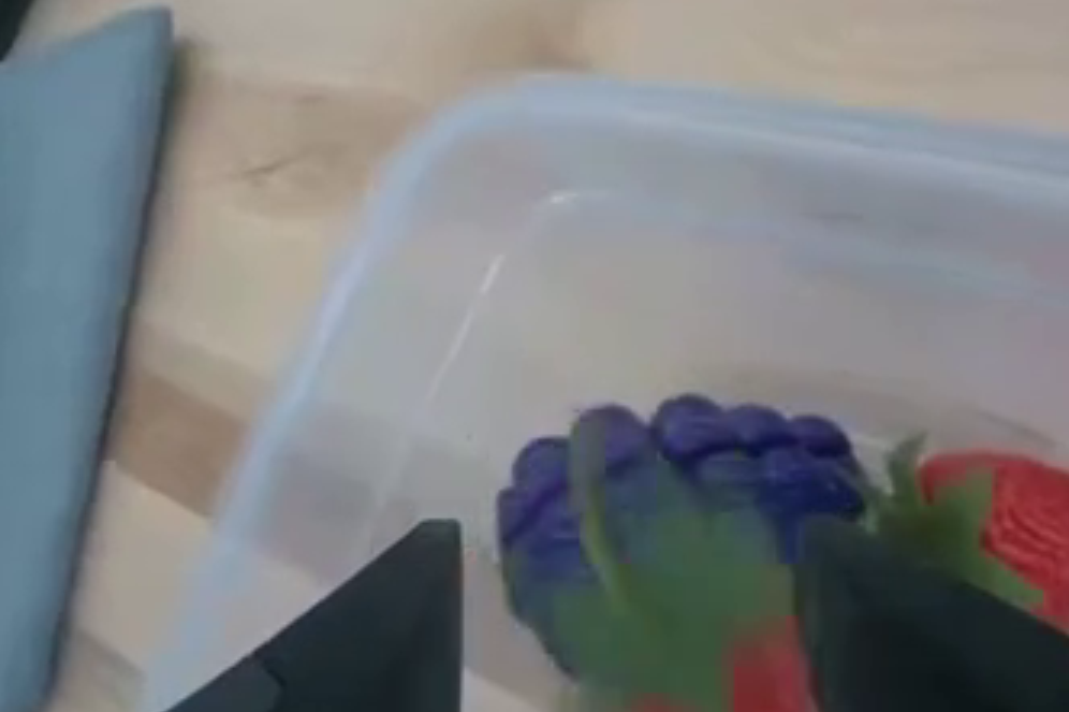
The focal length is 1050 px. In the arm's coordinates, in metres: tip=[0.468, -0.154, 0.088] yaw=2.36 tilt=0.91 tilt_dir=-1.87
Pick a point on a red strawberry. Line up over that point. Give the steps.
Red strawberry: pixel (1015, 529)
Going straight down, the gripper lands at: (882, 671)
Offset right in the image ≈ 0.029 m
Offset up in the image ≈ 0.015 m
Image right, in the arm's axes = (cos(yaw), sin(yaw)) = (cos(2.36), sin(2.36)) = (-0.710, 0.704)
Image up, in the arm's axes = (-sin(yaw), cos(yaw)) = (-0.704, -0.710)
Move = offset right × image right + offset up × image up = 0.029 × (-0.710, 0.704) + 0.015 × (-0.704, -0.710) = (-0.031, 0.010) m
New position = tip + move = (0.468, -0.154) + (-0.031, 0.010) = (0.437, -0.144) m
Length of the move = √((-0.031)² + 0.010²) = 0.033 m
Lined up before moving (within 0.02 m)? 0.033 ≥ 0.02, so no
